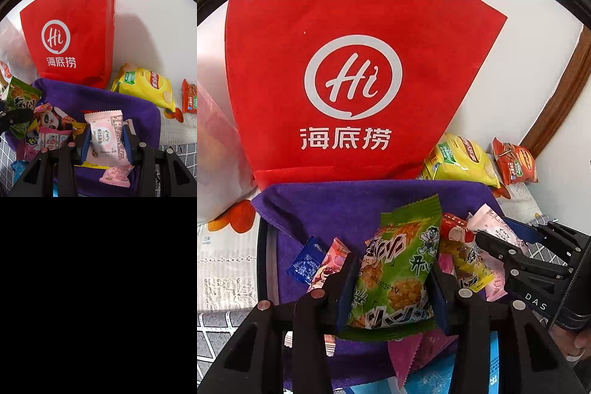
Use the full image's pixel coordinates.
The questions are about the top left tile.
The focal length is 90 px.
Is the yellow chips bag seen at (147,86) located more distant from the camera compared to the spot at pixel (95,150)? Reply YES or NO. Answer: YES
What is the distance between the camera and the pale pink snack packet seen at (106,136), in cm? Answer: 9.8
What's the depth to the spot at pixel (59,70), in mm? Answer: 223
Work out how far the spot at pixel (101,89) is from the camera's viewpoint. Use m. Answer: 0.211
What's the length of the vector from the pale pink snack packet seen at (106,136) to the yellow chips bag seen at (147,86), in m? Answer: 0.176
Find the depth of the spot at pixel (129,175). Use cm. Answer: 11.3
